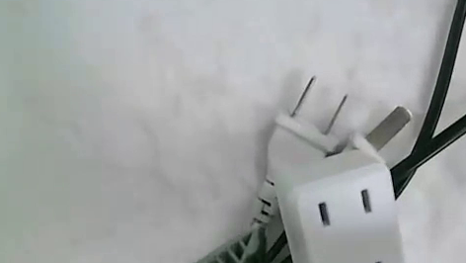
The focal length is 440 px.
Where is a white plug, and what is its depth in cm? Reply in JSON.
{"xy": [336, 199], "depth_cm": 12.1}
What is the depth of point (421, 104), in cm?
15.6
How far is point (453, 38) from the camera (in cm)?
15.1
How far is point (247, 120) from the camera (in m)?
0.16
